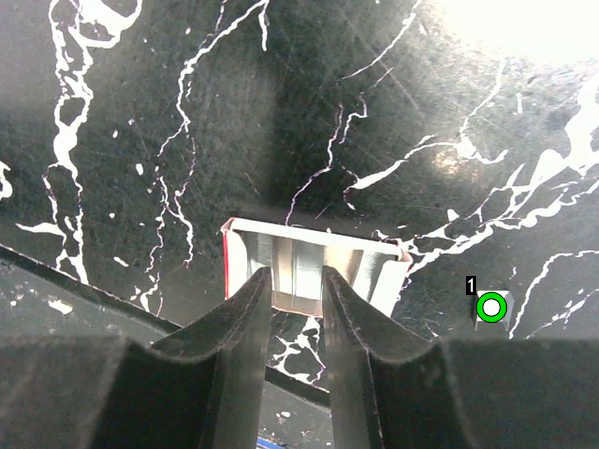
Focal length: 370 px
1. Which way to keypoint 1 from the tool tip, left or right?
right
